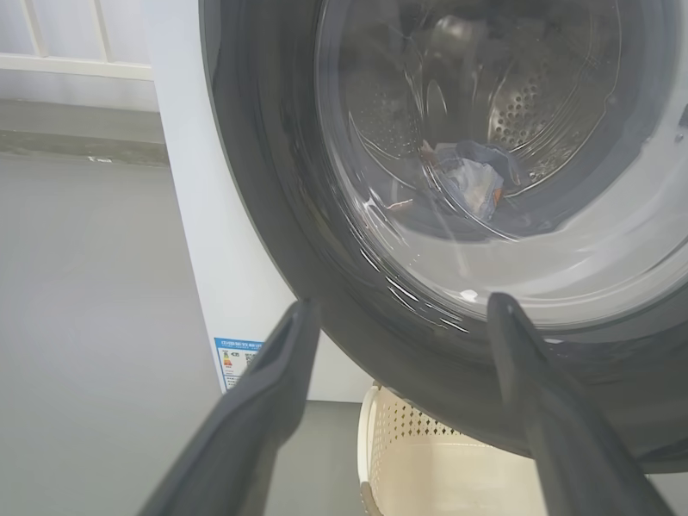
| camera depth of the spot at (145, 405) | 64 cm |
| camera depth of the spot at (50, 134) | 119 cm |
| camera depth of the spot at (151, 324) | 78 cm |
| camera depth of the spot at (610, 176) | 40 cm |
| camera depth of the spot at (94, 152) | 122 cm |
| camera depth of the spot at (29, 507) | 53 cm |
